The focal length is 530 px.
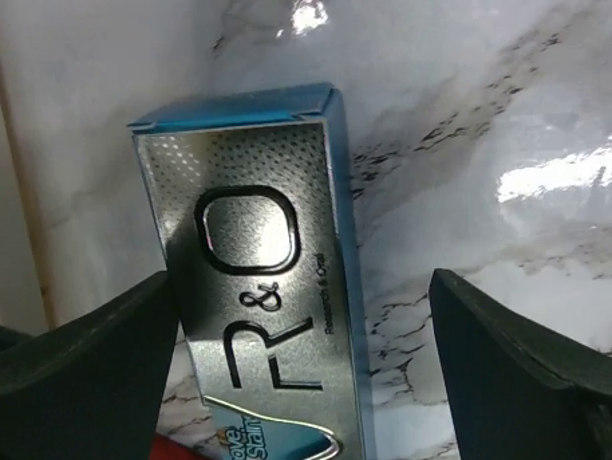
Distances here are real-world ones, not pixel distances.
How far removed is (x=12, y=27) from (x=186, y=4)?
0.185 feet

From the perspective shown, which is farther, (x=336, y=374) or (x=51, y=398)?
(x=336, y=374)

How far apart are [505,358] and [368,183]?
8.3 centimetres

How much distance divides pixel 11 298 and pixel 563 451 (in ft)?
0.561

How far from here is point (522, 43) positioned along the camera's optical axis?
0.136 metres

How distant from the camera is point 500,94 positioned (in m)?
0.143

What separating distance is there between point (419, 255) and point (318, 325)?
0.158ft

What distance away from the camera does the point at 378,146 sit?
0.155m

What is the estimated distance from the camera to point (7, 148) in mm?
172

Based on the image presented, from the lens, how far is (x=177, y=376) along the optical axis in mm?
207

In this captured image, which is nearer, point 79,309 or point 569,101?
point 569,101

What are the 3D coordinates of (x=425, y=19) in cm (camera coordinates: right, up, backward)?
(3.2, 5.7, -13.8)

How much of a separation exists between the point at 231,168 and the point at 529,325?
72 millimetres

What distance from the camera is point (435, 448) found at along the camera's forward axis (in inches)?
7.87

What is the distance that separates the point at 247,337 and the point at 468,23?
0.103 m

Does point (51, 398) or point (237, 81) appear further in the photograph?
point (237, 81)

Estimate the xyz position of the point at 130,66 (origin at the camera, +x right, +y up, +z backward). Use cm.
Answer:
(-5.3, 4.9, -15.8)

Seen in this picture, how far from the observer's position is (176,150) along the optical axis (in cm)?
12.3

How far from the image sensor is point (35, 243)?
192 mm

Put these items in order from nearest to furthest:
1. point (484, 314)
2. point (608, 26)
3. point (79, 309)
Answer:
1. point (484, 314)
2. point (608, 26)
3. point (79, 309)

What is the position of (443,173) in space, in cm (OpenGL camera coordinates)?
(4.1, 1.7, -15.5)

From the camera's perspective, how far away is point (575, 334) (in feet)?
0.557

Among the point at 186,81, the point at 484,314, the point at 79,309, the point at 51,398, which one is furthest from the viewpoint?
the point at 79,309
